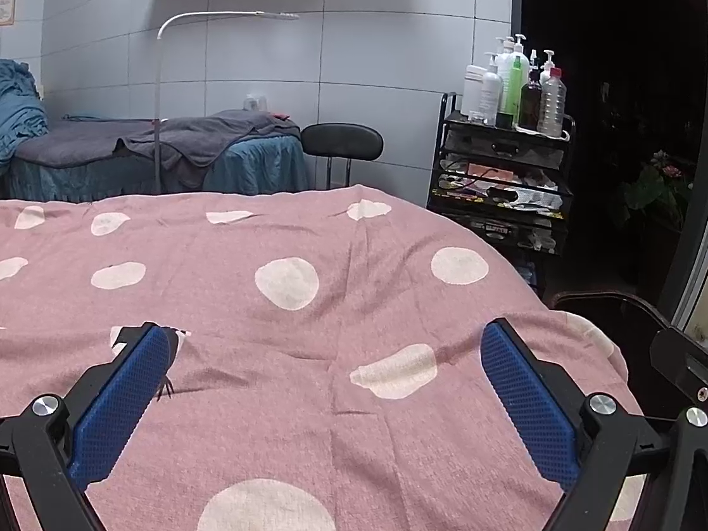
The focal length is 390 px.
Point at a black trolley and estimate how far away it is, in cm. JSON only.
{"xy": [505, 182], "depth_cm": 80.5}
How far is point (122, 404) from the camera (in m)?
0.077
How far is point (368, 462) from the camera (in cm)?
17.5
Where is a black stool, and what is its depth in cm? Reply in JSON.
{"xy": [342, 144], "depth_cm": 143.2}
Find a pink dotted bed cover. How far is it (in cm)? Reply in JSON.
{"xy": [299, 232], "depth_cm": 48.8}
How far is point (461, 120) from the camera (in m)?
0.928
